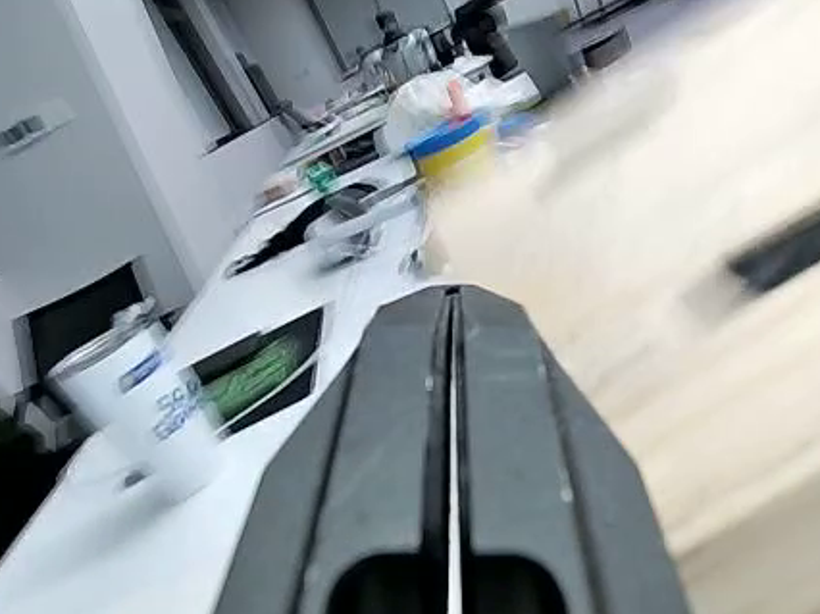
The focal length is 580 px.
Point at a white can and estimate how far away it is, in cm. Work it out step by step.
Pixel: (118, 380)
Edge pixels: (96, 341), (205, 486)
Size in pixels = √((205 − 96)² + (486 − 341)²) = 181 px
True size ≈ 17.5 cm
Distance from the camera = focal length × true size ÷ size in pixels = 580 × 17.5 ÷ 181 = 56.1 cm
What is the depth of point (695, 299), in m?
0.124
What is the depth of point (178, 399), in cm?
56.8
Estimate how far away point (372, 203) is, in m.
1.047
